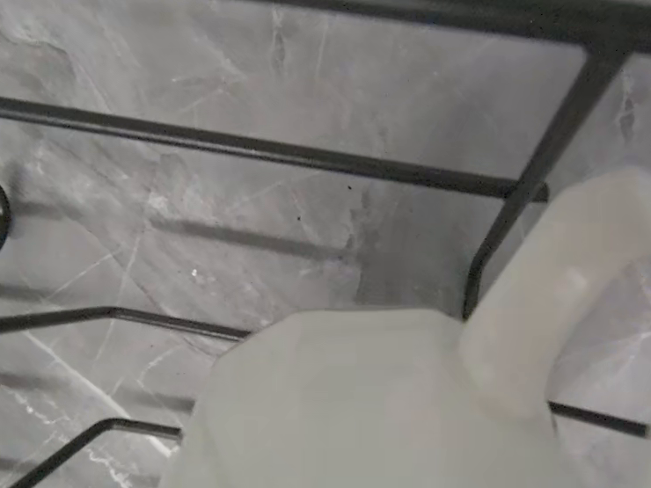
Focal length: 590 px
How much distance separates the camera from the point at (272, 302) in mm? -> 182 mm
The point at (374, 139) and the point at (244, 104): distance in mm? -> 40 mm
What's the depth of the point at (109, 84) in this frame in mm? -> 191 mm
